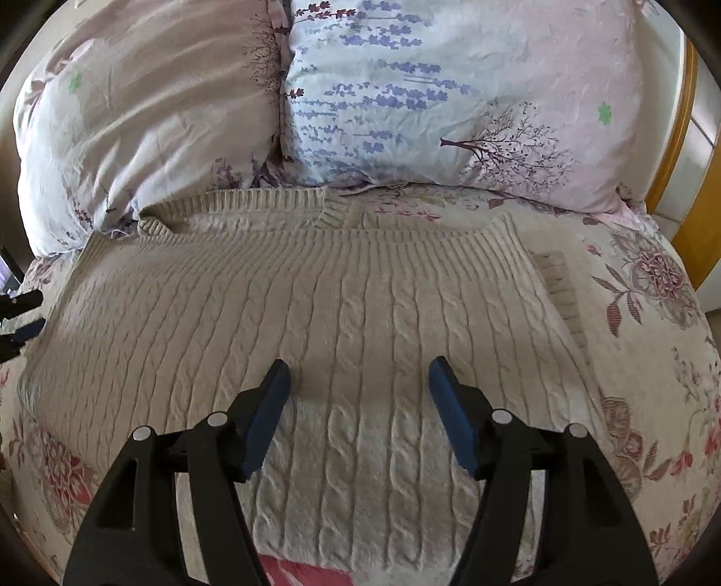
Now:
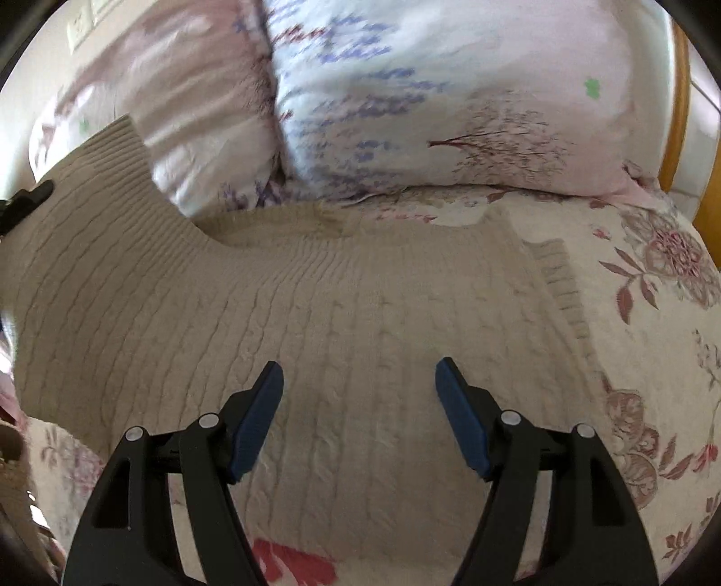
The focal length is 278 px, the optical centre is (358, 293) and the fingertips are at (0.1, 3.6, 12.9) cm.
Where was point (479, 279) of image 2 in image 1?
[487, 284]
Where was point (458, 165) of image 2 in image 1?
[466, 167]
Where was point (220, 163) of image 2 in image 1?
[218, 136]
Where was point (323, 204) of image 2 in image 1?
[325, 191]
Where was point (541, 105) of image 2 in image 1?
[556, 122]
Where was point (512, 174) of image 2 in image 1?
[516, 183]
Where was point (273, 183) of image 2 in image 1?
[269, 163]
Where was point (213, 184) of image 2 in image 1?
[208, 158]
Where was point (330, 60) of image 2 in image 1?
[355, 43]
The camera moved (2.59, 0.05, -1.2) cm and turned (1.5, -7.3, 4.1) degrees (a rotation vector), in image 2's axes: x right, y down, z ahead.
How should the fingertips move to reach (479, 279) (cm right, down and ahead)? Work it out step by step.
In image 1: (487, 284)
Lens distortion: small
With the camera's turn undone = (487, 284) rotated by (-1.5, 7.3, -4.1) degrees = (532, 280)
Disparity in x = 532 - 479 = 53 px
Pixels from centre = 532 - 358 = 174 px
Depth = (focal length * move right - pixels from centre * move ahead) / disparity = (278 * 2.59 - 174 * (-1.2)) / 53 = (720.02 - (-208.8)) / 53 = 928.82 / 53 = 17.5 cm
Right of the camera ~ 8.1 cm
Down from the camera ~ -1.0 cm
Offset = (right, down, depth) - fingertips = (8.1, -1.0, 17.5) - (0.1, 3.6, 12.9) = (8.0, -4.6, 4.6) cm
Between the fingers? no
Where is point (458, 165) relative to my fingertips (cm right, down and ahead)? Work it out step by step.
In image 1: (466, 167)
Lens distortion: noticeable, but triangulation still works here
With the camera's turn undone = (466, 167) rotated by (-1.5, 7.3, -4.1) degrees = (498, 160)
Disparity in x = 498 - 458 = 40 px
Pixels from centre = 498 - 358 = 140 px
Depth = (focal length * move right - pixels from centre * move ahead) / disparity = (278 * 2.59 - 140 * (-1.2)) / 40 = (720.02 - (-168)) / 40 = 888.02 / 40 = 22.2 cm
Right of the camera ~ 9.1 cm
Down from the camera ~ -11.7 cm
Offset = (right, down, depth) - fingertips = (9.1, -11.7, 22.2) - (0.1, 3.6, 12.9) = (9.0, -15.3, 9.3) cm
Between the fingers? no
